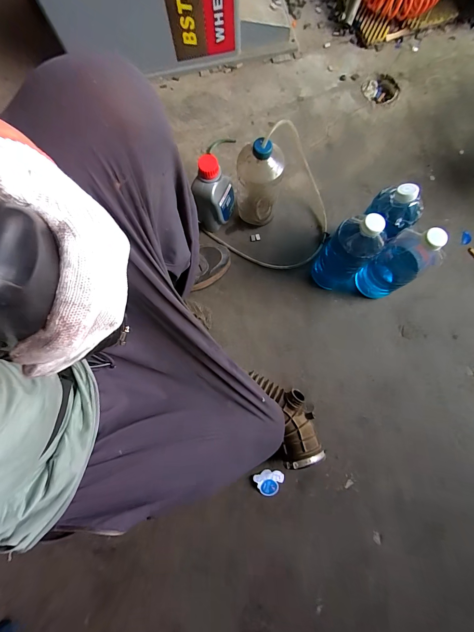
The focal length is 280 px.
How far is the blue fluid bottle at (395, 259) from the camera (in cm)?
62.9
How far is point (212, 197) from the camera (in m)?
0.653
